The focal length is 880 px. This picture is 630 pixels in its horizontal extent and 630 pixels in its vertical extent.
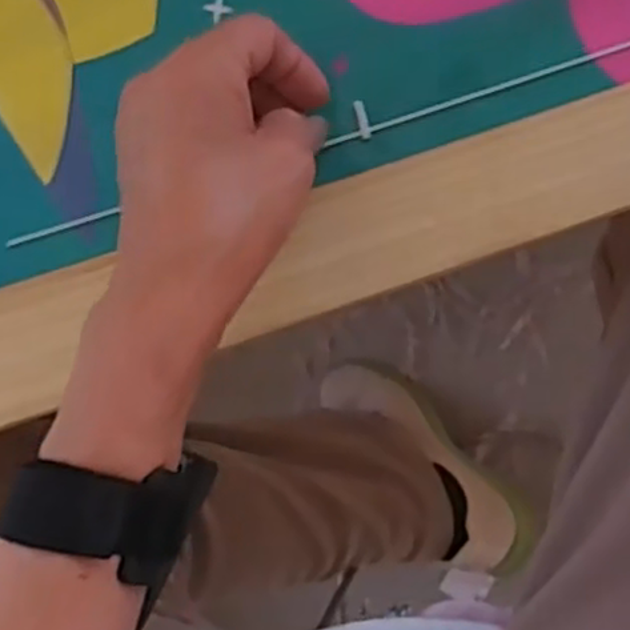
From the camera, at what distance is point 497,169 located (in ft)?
1.219

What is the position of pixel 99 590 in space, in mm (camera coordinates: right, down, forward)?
(-64, 82, 278)

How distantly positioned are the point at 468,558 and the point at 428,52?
1.669 feet

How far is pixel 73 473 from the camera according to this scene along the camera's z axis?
280mm

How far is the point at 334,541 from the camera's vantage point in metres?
0.676

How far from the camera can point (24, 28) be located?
416 mm

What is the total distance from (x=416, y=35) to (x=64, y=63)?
0.547 feet

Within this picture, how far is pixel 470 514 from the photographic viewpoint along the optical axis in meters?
0.765

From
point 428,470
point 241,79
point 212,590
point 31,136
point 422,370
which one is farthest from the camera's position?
point 422,370

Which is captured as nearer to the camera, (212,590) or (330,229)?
(330,229)

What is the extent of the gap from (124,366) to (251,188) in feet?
0.241

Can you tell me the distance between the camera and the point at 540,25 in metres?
0.364

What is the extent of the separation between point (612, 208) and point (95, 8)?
25.5 cm

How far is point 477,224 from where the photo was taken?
14.87 inches

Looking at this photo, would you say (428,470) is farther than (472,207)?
Yes

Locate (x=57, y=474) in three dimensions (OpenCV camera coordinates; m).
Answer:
(-0.078, 0.048, 0.281)

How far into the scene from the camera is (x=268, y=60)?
338 millimetres

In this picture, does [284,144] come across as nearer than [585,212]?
Yes

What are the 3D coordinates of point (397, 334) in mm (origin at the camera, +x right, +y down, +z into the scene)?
(85, 20, 900)

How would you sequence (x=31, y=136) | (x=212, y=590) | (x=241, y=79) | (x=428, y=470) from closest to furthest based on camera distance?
1. (x=241, y=79)
2. (x=31, y=136)
3. (x=212, y=590)
4. (x=428, y=470)

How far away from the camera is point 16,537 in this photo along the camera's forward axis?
28.0 cm

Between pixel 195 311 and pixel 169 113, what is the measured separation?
0.075 meters

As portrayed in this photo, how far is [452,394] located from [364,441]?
0.187 m
